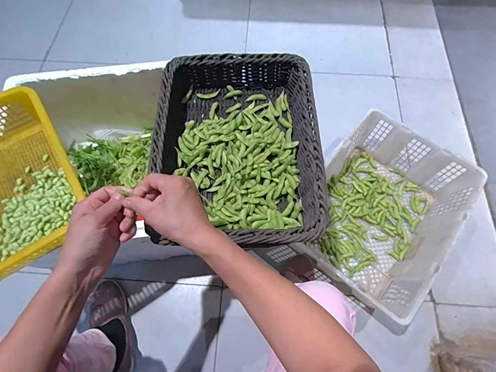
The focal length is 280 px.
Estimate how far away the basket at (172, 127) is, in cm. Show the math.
Endpoints: (242, 54), (243, 248)
True size ≈ 37.8 cm
Size in pixels = √((243 - 242)² + (248 - 54)²) = 194 px
Depth = focal length · true size / size in pixels = 280 · 37.8 / 194 = 54.6 cm
